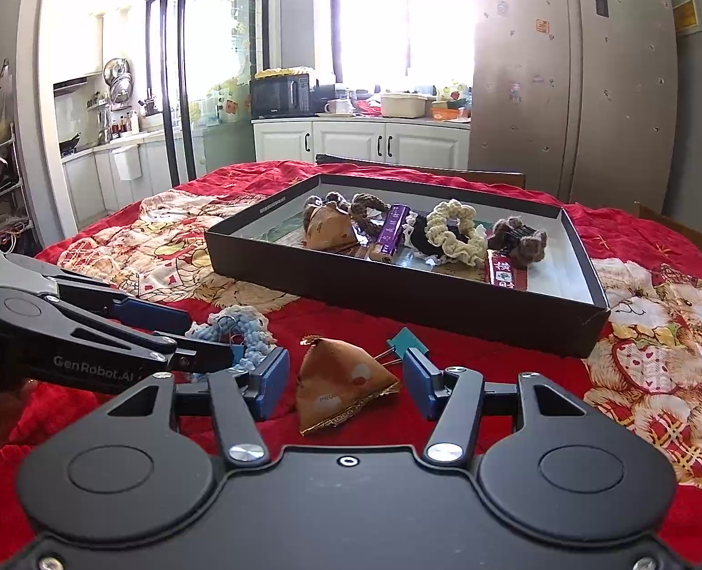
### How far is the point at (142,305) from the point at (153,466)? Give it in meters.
Around 0.173 meters.

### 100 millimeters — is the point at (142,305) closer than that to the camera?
No.

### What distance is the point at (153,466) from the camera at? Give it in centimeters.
Around 4.6 centimeters.

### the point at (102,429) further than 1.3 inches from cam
Yes.

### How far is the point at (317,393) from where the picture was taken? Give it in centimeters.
Around 15.5 centimeters.

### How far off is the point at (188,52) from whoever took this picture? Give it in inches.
Around 55.7 inches.

